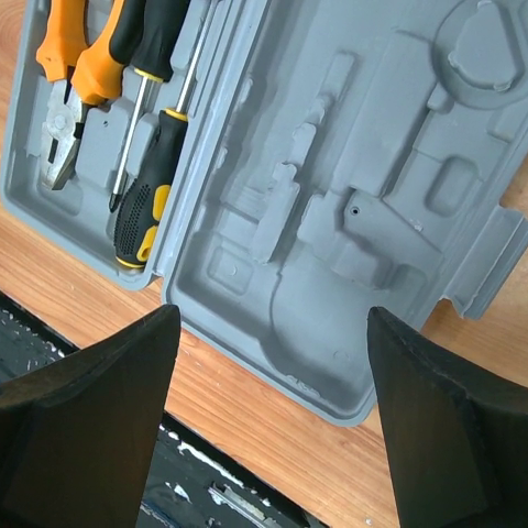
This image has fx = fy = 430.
To get the yellow-and-black screwdriver at (141, 211) onto the tool case at (363, 131), is the required image direction down or up?
(a) down
(b) up
Answer:
b
In relation to the yellow-and-black screwdriver at (141, 211), is the tool case at (363, 131) right or left in the image?
(a) left
(b) right
Answer:
b
